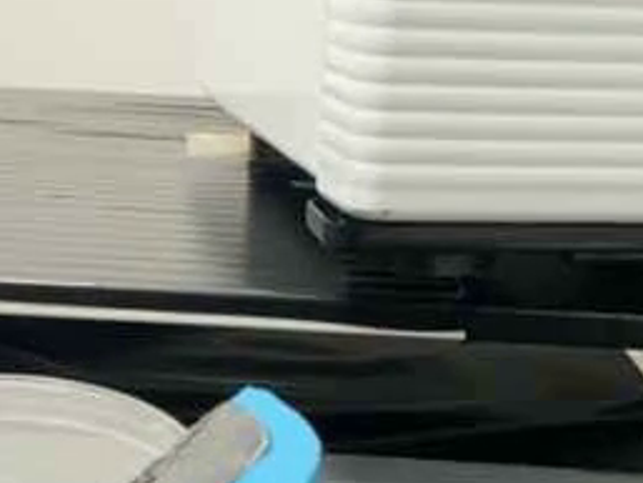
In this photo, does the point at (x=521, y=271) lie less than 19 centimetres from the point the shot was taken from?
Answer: No
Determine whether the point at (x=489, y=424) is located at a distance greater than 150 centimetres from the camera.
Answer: No
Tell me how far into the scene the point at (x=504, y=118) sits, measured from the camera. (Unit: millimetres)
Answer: 321 millimetres.
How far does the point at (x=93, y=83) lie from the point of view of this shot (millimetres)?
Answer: Close to 949 millimetres.
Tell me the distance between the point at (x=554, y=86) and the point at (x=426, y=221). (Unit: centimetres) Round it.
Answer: 5 centimetres
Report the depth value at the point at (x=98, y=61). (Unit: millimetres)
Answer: It's 945 millimetres away.
